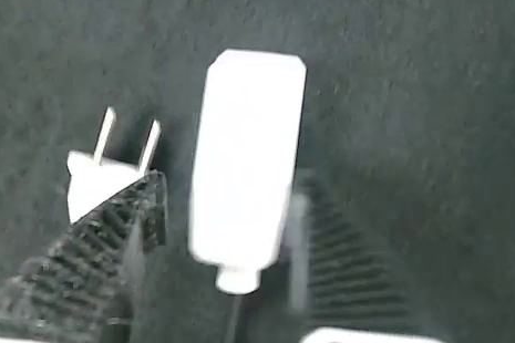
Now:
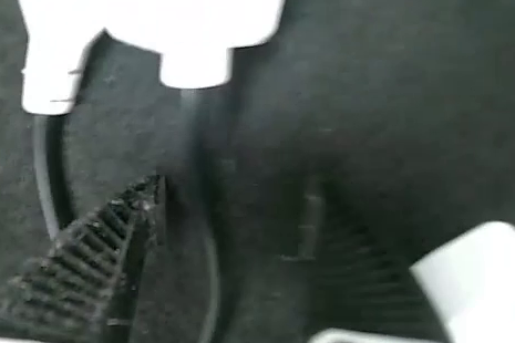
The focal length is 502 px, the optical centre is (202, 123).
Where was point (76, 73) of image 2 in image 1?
hidden
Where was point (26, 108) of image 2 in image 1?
hidden
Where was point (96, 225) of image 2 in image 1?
on the gripper
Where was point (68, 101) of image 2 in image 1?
hidden
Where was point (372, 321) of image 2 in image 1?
on the gripper
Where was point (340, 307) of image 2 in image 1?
on the gripper
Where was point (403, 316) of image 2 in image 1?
on the gripper
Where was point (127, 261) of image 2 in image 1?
on the gripper
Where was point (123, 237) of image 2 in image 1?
on the gripper
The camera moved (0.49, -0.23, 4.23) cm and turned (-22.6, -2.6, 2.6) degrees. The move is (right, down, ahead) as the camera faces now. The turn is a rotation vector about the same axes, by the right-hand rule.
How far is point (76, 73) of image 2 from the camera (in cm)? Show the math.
In image 1: hidden, so can't triangulate
Depth: about 10.6 cm
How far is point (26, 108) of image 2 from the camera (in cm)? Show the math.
In image 1: hidden, so can't triangulate
Depth: about 11.3 cm
